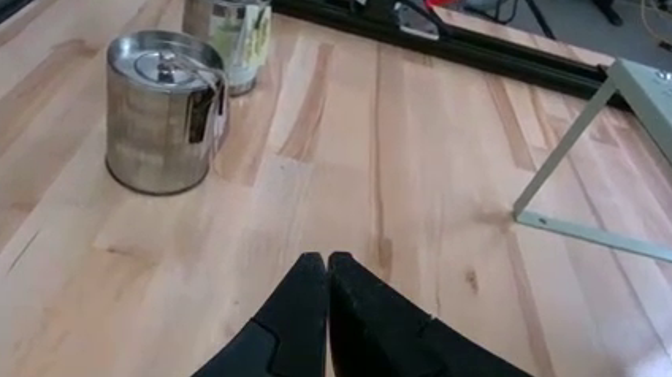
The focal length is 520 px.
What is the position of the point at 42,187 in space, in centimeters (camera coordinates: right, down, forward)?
(-19.9, -0.1, 33.2)

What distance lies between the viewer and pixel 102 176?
356 millimetres

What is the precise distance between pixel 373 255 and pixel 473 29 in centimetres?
48.8

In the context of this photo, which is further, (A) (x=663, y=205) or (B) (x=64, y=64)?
(A) (x=663, y=205)

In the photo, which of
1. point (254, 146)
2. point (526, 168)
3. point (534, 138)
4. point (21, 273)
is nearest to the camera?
point (21, 273)

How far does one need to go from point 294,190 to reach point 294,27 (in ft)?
0.972

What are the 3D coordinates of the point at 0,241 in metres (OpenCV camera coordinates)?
(-0.202, 0.032, 0.293)

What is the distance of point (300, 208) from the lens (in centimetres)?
39.3

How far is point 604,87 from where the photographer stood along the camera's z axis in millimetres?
377

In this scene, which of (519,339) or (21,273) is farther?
(519,339)

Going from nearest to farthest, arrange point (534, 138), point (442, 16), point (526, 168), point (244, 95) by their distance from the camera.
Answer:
point (244, 95) < point (526, 168) < point (534, 138) < point (442, 16)

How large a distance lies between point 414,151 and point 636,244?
0.695 ft

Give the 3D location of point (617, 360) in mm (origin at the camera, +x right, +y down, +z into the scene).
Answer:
(193, 119, 373)

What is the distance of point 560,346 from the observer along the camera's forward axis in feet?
1.202

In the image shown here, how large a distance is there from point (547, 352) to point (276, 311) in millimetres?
331

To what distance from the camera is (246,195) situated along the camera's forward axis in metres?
0.386

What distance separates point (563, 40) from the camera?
331.4 cm

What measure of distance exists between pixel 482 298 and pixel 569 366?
0.224 ft

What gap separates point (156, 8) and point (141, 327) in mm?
409

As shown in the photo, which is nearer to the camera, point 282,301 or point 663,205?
point 282,301

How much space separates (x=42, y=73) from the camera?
42.2 centimetres

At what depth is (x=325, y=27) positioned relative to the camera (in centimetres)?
65.0

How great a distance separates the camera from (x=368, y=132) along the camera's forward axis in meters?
0.498
